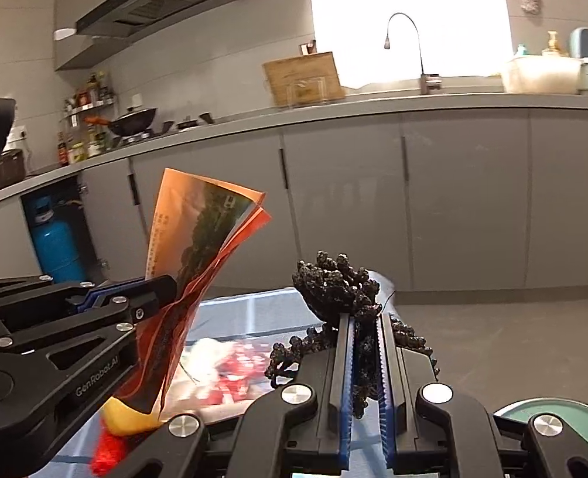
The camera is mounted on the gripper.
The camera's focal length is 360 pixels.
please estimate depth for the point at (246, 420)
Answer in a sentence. From the viewpoint of this photo, the point at (246, 420) is 7.3 cm away.
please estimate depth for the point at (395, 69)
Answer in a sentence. From the viewpoint of this photo, the point at (395, 69) is 151.2 cm away.
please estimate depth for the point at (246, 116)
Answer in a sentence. From the viewpoint of this photo, the point at (246, 116) is 188.0 cm away.
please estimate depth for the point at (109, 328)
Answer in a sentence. From the viewpoint of this photo, the point at (109, 328) is 12.4 cm away.
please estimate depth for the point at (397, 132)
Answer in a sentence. From the viewpoint of this photo, the point at (397, 132) is 110.0 cm away.
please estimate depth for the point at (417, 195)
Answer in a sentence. From the viewpoint of this photo, the point at (417, 195) is 115.1 cm away.
